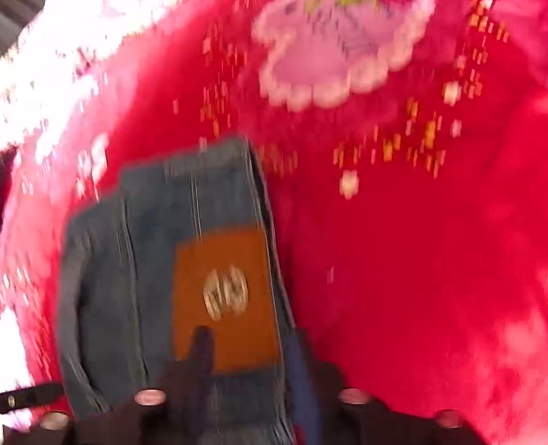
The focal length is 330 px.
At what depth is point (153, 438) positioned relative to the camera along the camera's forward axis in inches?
2.44

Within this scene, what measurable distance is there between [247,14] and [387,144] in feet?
0.990

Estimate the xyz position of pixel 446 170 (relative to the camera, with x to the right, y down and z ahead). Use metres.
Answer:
(0.103, -0.032, 0.173)

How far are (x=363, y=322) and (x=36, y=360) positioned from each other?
0.386 meters

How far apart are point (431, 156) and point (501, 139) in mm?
50

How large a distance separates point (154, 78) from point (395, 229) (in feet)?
1.283

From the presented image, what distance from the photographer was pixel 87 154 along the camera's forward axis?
425 millimetres

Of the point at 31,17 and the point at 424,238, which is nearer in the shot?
the point at 424,238

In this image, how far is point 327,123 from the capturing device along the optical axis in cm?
22.8

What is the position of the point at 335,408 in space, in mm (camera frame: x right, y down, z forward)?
(17, 48, 74)

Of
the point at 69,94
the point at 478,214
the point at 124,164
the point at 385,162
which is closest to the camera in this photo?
the point at 478,214

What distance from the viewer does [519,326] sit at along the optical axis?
0.404ft

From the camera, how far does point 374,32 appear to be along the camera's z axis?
246 millimetres

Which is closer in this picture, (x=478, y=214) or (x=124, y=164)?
(x=478, y=214)

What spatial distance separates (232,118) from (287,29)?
0.422ft

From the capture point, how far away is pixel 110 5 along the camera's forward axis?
1.650 ft

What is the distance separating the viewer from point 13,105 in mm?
658

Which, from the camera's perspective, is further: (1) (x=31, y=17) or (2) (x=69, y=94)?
(1) (x=31, y=17)

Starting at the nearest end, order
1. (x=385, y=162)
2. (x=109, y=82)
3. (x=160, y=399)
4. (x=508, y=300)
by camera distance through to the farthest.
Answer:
(x=160, y=399)
(x=508, y=300)
(x=385, y=162)
(x=109, y=82)

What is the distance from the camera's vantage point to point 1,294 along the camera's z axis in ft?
1.458

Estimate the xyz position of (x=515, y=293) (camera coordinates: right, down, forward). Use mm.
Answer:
(125, 32, 130)

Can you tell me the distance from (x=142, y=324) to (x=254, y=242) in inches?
3.56

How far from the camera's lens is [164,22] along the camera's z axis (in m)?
0.506
